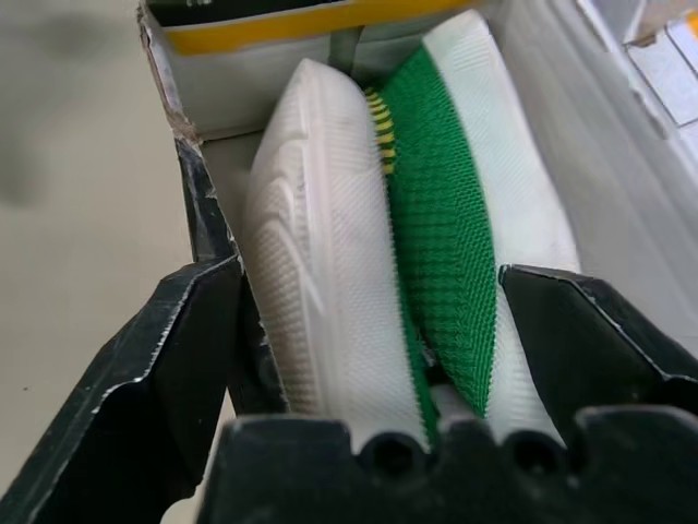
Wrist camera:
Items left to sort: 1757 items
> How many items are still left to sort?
1757 items
> Could you check which is nearer to the camera, point (x=298, y=153) or point (x=335, y=376)?
Point (x=335, y=376).
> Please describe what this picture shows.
Black gripper jaws reach around an open, worn box holding white and green items with a textured, mesh-like surface.
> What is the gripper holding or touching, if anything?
Its right jaw appears to be up against the white textured item in the box, but a firm grip isn't clear.
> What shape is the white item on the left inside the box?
It is long with a rounded, tapering top end.
